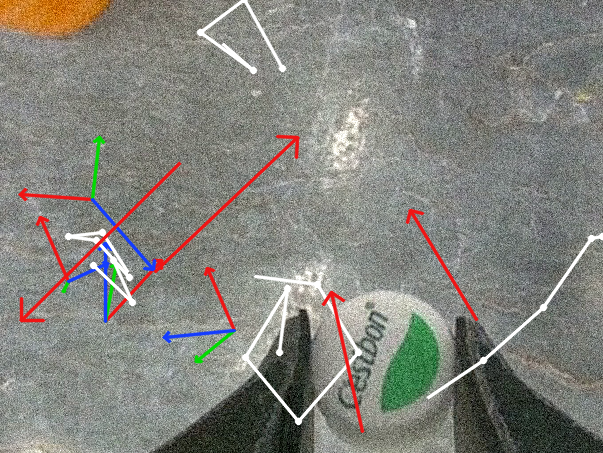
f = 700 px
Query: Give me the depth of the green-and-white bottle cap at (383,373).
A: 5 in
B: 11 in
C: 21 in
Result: A
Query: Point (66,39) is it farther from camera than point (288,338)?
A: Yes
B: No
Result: A
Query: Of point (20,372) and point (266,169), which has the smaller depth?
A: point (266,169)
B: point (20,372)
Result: A
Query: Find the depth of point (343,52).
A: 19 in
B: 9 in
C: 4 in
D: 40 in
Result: B
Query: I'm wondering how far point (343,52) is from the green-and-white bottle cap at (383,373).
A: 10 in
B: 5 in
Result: B
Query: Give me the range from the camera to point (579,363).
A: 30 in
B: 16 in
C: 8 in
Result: C
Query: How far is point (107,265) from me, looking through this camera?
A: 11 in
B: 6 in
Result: A
